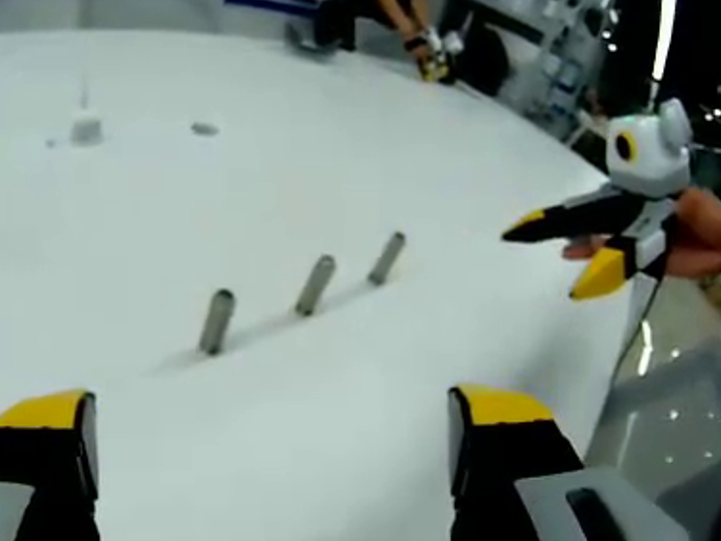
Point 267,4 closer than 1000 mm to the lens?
no
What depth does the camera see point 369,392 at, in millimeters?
around 302 mm
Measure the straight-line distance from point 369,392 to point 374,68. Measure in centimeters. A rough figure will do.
around 123 cm
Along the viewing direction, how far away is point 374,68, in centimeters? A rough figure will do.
around 126 cm
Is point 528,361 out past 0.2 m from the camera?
yes
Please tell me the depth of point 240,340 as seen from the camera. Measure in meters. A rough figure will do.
around 0.29 m
